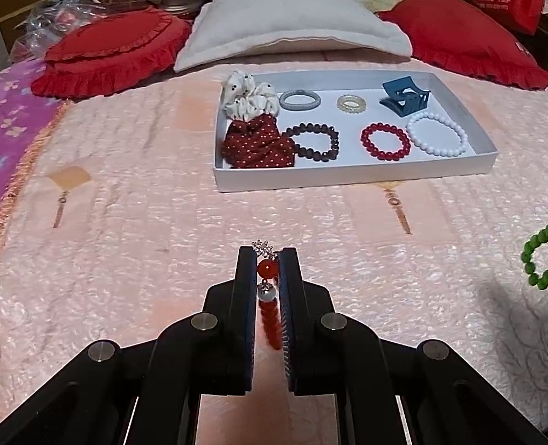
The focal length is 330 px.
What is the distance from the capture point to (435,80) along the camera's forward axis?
44.9cm

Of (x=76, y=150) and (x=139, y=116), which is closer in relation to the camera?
(x=76, y=150)

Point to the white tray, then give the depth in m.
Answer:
[355, 172], 0.338 m

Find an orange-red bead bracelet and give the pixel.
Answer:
(270, 312)

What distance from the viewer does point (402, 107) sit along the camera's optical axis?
0.417m

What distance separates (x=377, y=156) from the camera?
1.211 feet

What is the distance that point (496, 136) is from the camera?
0.390 meters

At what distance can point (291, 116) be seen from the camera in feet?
1.412

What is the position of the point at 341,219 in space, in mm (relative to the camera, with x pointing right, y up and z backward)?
(66, 2, -320)

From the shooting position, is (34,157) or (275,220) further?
(34,157)

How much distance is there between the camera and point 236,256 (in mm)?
299

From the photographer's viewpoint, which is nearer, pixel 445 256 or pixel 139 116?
pixel 445 256

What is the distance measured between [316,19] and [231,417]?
57.1 cm

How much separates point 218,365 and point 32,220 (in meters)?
0.383

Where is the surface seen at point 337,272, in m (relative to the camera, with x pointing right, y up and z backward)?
(0.055, -0.044, -0.285)

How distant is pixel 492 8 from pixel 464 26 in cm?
73.7

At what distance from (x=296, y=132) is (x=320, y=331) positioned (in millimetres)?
350

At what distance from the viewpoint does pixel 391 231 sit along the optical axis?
0.309 m

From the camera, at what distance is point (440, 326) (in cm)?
24.4
